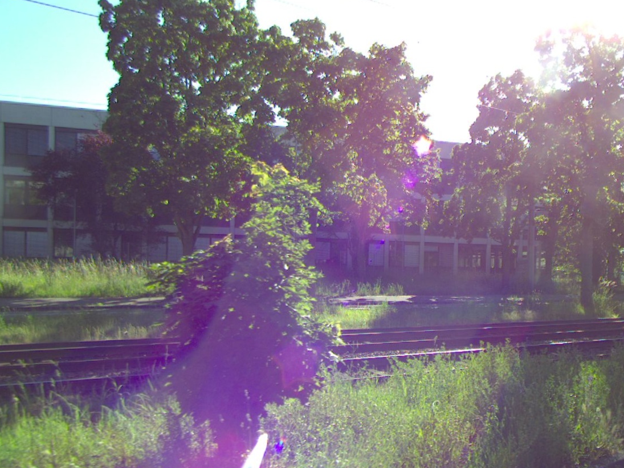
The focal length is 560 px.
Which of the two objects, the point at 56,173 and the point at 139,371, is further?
the point at 56,173

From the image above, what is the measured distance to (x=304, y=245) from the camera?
161 inches

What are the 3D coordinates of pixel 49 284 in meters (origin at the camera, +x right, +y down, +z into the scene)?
(-10.42, 1.98, 23.42)

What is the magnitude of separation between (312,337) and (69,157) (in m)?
40.6

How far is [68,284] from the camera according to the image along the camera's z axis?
2463 cm

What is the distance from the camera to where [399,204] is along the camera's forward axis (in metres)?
33.0

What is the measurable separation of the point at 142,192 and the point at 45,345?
14823 mm

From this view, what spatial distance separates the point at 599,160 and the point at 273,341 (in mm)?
20372

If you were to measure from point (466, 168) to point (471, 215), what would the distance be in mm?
2972

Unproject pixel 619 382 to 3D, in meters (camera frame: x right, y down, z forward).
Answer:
(3.16, 1.47, 5.44)

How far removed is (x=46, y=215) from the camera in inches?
1879

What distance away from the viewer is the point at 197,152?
46.9 feet

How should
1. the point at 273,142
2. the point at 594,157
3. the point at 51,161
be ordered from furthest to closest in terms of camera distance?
the point at 51,161 > the point at 594,157 > the point at 273,142

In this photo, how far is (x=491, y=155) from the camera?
34628mm

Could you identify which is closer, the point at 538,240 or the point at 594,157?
the point at 594,157

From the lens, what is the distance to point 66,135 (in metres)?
48.4

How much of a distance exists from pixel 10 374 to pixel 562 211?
141 ft

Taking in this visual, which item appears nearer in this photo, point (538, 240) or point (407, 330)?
point (407, 330)

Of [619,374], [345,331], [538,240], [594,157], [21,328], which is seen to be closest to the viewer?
[619,374]

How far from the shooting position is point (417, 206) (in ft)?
95.4

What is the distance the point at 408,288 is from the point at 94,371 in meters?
25.6

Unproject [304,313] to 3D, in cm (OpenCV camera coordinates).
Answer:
(-5, 50, 366)

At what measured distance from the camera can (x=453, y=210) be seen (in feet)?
123
